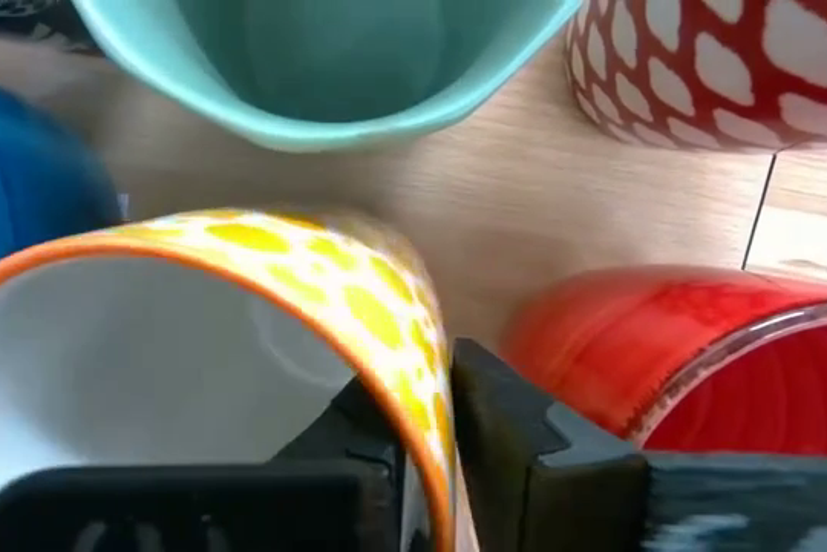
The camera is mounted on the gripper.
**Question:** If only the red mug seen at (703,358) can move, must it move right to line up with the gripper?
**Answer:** nope

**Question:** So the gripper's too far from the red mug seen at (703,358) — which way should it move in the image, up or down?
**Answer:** up

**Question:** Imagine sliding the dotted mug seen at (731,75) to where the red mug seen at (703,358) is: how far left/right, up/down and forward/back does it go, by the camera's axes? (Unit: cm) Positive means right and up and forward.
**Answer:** [-1.6, -5.2, -1.7]

